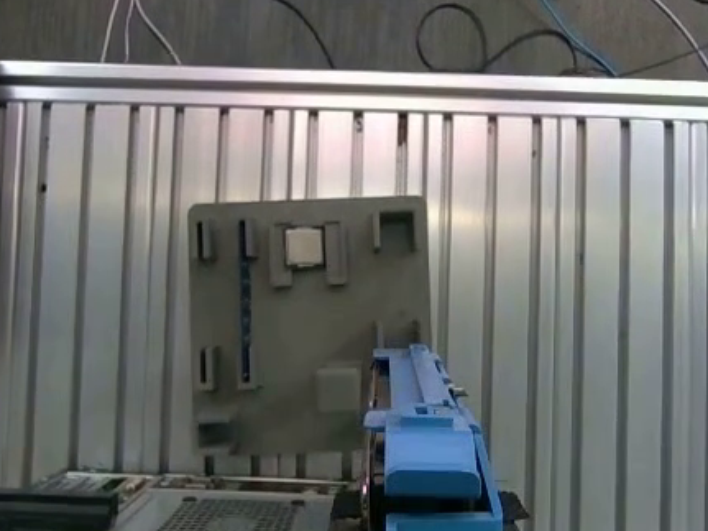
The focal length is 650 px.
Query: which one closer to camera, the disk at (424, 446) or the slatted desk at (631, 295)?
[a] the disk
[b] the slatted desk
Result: [a]
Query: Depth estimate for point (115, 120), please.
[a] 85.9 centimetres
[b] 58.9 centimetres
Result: [b]
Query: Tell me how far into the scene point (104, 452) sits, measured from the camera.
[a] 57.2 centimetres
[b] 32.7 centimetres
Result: [a]
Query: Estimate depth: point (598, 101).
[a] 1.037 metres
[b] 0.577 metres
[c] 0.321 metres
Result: [b]
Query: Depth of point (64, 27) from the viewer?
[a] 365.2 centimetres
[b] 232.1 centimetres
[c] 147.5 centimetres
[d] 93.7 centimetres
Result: [c]
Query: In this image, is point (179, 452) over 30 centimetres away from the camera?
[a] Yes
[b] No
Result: [a]
